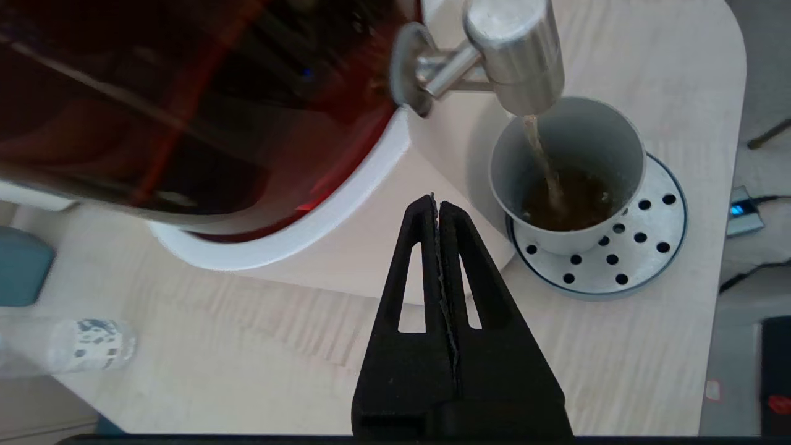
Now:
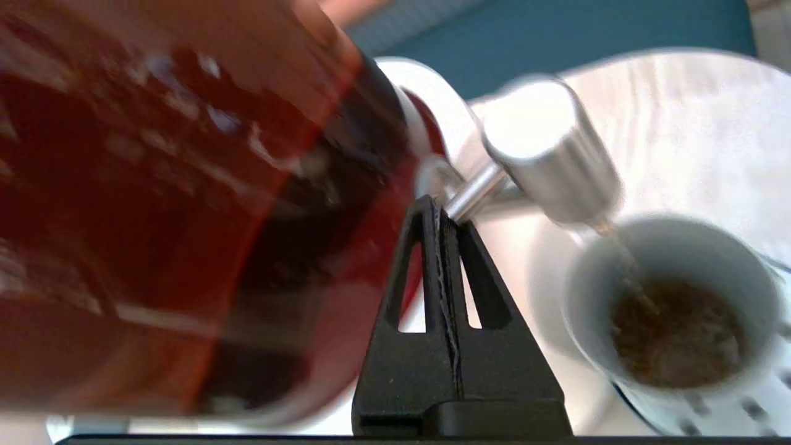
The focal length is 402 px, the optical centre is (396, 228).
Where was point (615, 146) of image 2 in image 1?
[564, 39]
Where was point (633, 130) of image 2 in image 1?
[583, 26]
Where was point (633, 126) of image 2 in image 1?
[583, 22]
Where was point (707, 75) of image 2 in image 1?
out of view
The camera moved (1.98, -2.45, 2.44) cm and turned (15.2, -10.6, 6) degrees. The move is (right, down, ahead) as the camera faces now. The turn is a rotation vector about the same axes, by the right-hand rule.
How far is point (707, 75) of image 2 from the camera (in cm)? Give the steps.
Match in image 1: out of view, so can't triangulate
Depth ≈ 33.2 cm
